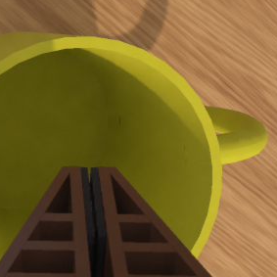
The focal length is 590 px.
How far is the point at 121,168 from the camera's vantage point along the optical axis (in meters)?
0.252

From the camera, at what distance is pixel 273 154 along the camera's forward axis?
0.314 meters

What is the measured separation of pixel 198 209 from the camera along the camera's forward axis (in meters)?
0.186

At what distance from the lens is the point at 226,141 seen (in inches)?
7.68

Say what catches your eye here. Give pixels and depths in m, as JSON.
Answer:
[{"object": "mug", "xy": [69, 129], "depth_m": 0.271}]

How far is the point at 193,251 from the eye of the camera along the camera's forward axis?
18.1cm
